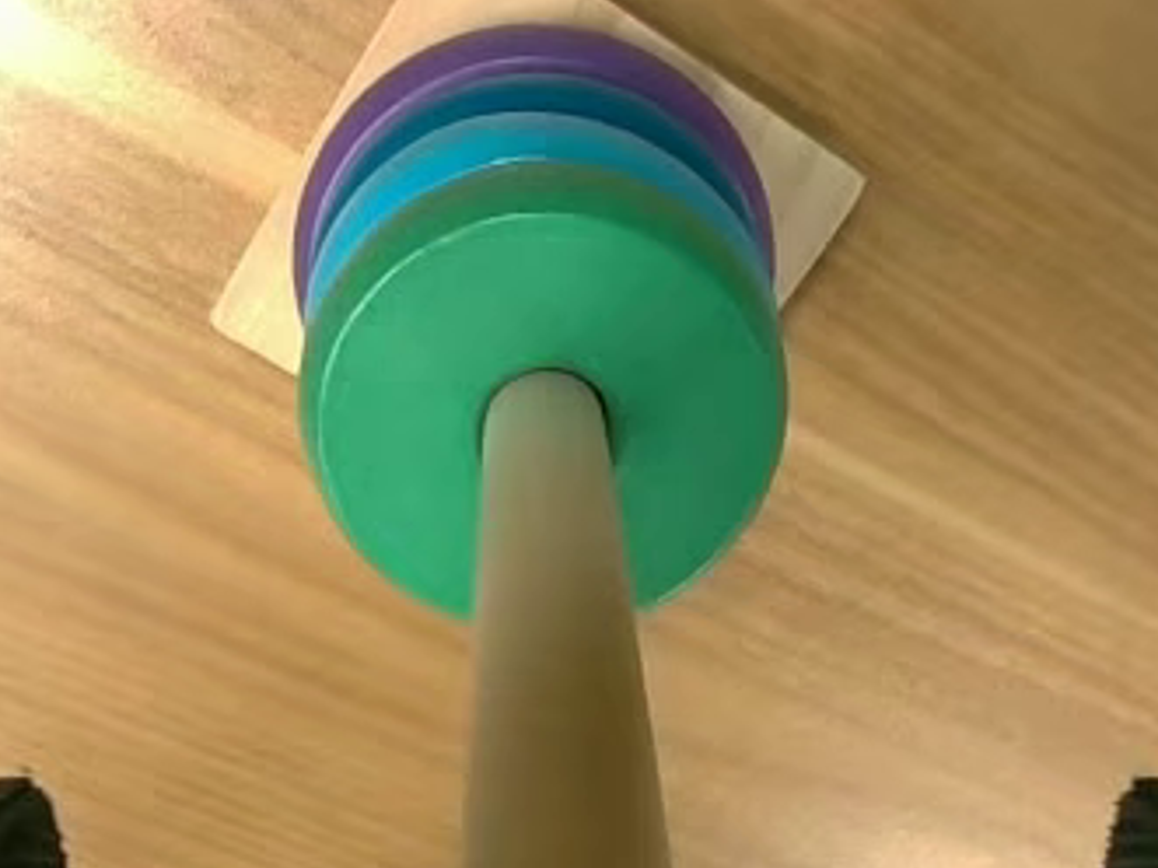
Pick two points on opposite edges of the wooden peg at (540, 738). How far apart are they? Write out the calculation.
Physical size ≈ 1.3 cm
Edge pixels: (470, 738), (652, 738)
Apparent size = 652 − 470 = 182 px
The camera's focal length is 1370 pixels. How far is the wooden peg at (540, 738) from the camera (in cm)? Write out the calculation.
Depth = focal length × physical size ÷ apparent size = 1370 × 1.3 ÷ 182 = 9.8 cm
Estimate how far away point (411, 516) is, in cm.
16.3
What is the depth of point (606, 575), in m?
0.12
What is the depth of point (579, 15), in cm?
22.1
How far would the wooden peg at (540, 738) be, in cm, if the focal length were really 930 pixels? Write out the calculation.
Depth = focal length × physical size ÷ apparent size = 930 × 1.3 ÷ 182 = 6.6 cm
